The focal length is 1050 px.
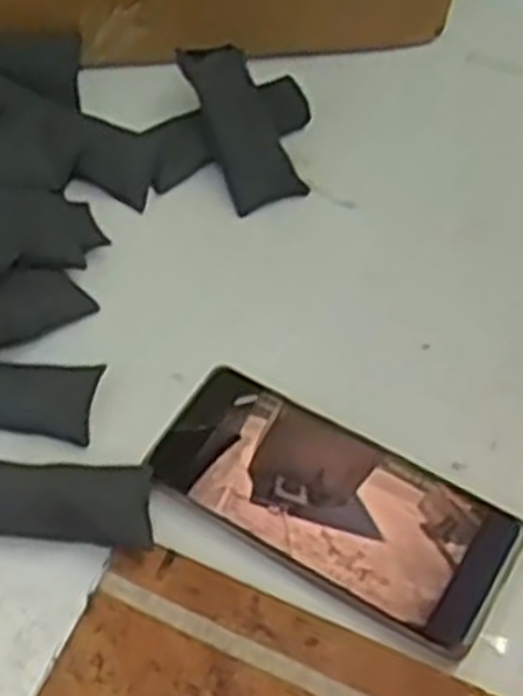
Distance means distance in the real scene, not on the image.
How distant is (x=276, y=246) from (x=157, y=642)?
0.784 ft

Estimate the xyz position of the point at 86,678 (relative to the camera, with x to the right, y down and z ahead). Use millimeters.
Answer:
(-70, 133, 412)

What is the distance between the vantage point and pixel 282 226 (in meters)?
0.587

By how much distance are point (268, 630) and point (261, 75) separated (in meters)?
0.332

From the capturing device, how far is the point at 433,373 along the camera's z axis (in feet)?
1.752

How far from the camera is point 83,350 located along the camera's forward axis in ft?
1.698

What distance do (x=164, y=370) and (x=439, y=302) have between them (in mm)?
158

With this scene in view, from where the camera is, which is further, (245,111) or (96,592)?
(245,111)

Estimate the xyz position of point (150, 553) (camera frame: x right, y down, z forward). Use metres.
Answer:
(-0.048, 0.089, 0.446)

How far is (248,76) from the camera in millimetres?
612

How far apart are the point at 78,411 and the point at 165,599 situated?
0.104 meters

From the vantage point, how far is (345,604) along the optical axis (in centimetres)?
44.6

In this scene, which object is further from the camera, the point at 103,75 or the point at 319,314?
the point at 103,75

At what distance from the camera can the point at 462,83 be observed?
659 millimetres

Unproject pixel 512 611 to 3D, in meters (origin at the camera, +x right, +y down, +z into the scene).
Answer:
(0.107, 0.114, 0.462)

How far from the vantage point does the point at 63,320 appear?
525 millimetres

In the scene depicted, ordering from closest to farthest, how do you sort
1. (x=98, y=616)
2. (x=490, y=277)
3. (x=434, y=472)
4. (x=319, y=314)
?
(x=98, y=616) → (x=434, y=472) → (x=319, y=314) → (x=490, y=277)

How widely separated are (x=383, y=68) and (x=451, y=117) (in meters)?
0.050

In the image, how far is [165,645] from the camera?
0.425 metres

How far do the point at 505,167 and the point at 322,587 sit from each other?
313mm

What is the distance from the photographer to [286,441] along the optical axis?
1.612 ft

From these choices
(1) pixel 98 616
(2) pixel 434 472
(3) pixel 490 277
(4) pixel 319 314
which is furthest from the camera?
(3) pixel 490 277

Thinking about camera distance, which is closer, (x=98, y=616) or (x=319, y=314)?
(x=98, y=616)
